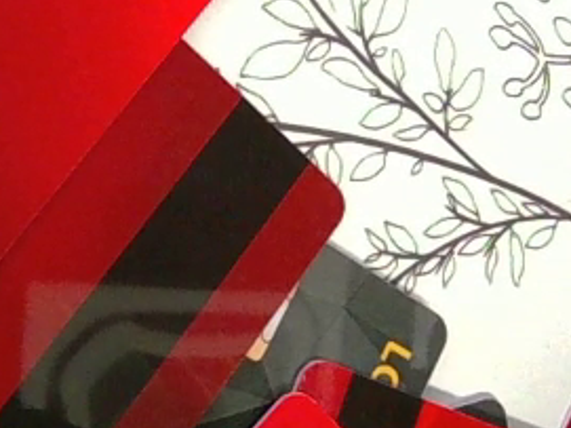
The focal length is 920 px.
please estimate depth for the surface at column 20, row 287
(A) 5.0 cm (B) 9.1 cm
Answer: B
How far is the surface at column 506, row 144 from where the picture was taken?
(A) 6.5 cm (B) 44.2 cm (C) 12.4 cm (D) 23.4 cm
Answer: C
camera to the surface at column 95, row 325 distance pls
(A) 18.2 cm (B) 4.9 cm (C) 2.6 cm (D) 9.5 cm
Answer: D
Depth-wise, the surface at column 95, row 279 or the surface at column 534, row 157: which comes first?
(A) the surface at column 95, row 279 (B) the surface at column 534, row 157
Answer: A
Q: distance between the surface at column 95, row 279 and the surface at column 445, row 216?
(A) 21.5 cm (B) 4.7 cm (C) 7.9 cm (D) 13.0 cm
Answer: B
What's the distance to the surface at column 346, row 418 from the camera position?
(A) 17.2 cm (B) 6.9 cm (C) 10.9 cm
Answer: C
Camera-to-surface at column 445, row 216 range?
(A) 11.9 cm (B) 17.6 cm
Answer: A
